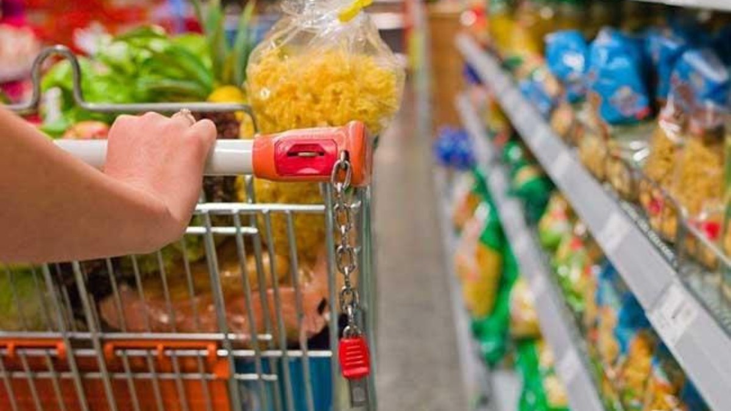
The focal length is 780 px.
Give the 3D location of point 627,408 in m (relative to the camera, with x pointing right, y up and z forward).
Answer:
(0.39, -0.30, 1.16)

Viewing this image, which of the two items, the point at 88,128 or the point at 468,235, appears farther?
the point at 468,235

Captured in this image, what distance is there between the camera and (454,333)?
2.58 meters

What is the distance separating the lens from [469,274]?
243 centimetres

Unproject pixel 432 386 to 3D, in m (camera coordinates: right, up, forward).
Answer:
(0.19, -0.52, 2.24)

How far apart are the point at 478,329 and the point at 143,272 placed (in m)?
1.49

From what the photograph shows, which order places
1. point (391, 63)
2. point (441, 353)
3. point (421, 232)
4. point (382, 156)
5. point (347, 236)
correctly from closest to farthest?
point (347, 236)
point (391, 63)
point (441, 353)
point (421, 232)
point (382, 156)

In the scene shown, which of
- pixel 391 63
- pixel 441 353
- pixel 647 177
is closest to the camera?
pixel 391 63

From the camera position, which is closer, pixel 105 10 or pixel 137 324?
pixel 137 324

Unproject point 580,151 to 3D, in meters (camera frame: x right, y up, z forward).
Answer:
(0.39, 0.10, 1.44)

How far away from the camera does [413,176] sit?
14.7 feet

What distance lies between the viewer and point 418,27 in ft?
16.5

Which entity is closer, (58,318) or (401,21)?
(58,318)

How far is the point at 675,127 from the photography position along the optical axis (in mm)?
1148

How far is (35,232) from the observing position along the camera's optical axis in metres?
0.51

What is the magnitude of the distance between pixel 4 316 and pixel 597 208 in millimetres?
851

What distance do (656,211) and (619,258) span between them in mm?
84

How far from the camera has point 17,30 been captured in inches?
89.7

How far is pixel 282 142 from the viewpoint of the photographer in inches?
26.5

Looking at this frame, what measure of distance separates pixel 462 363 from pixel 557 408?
2.72 ft

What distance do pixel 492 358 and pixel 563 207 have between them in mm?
505

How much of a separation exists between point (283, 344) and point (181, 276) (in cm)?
17

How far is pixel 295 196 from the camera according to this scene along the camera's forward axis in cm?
87
